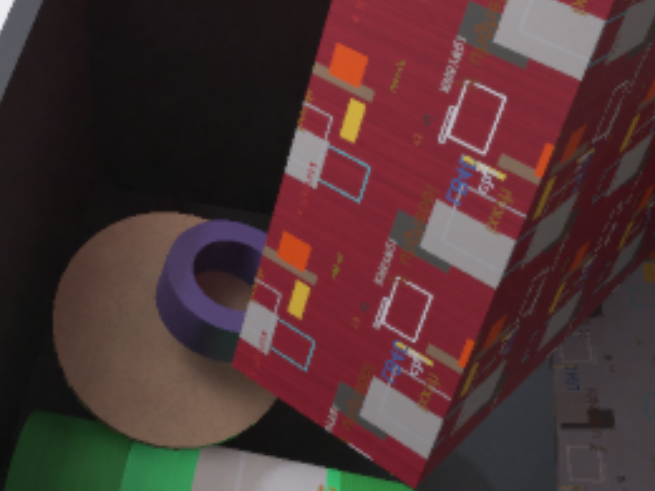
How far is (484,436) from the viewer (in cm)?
51.8

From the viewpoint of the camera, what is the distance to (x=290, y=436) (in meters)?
0.505

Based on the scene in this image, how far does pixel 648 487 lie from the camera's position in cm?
37.7

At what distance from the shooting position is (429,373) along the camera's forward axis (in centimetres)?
30.1
